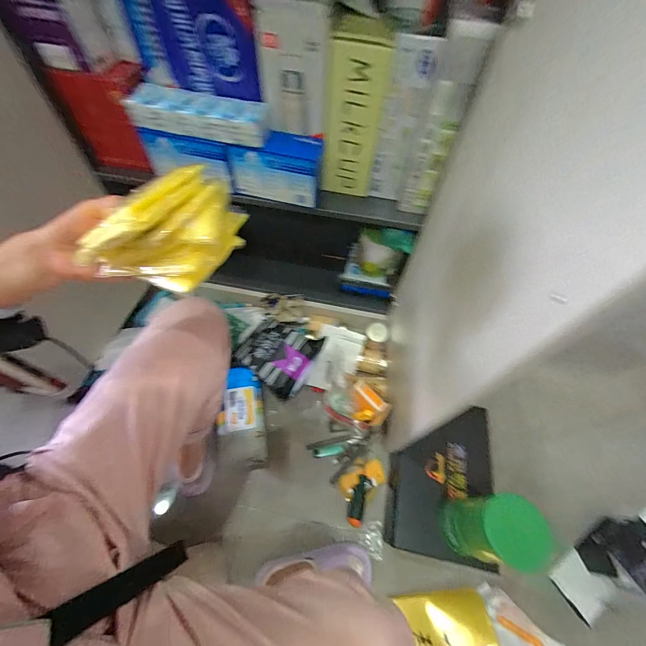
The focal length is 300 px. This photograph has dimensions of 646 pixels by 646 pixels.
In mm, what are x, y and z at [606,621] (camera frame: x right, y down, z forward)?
(739, 779, 792)

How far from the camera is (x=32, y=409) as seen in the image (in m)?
0.836

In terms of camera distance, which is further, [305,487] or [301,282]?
[301,282]

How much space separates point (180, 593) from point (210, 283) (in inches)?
30.50

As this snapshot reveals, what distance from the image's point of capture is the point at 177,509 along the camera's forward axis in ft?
2.336

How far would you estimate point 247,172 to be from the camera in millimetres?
621

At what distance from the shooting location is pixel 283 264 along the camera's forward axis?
40.07 inches

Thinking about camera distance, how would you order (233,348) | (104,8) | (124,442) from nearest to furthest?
1. (124,442)
2. (104,8)
3. (233,348)

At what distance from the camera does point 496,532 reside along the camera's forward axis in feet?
1.547

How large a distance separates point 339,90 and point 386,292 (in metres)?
0.503

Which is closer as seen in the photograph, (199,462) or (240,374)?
(199,462)

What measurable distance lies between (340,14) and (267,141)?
0.706 feet

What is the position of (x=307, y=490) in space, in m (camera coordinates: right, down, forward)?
(-0.038, 0.424, 0.769)

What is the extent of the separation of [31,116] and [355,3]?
0.736m

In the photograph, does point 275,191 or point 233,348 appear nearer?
point 275,191

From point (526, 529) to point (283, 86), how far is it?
83.1cm

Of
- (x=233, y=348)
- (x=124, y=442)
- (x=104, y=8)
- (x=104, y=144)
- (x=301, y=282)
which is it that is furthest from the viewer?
(x=301, y=282)

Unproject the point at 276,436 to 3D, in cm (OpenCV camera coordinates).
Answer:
(-12.8, 31.4, 83.7)

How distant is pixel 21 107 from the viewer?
0.670 metres

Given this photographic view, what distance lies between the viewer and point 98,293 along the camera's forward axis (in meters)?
0.740

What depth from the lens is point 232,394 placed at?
80.8 centimetres

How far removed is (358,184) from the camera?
2.230ft

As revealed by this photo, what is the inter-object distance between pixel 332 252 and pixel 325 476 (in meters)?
0.679
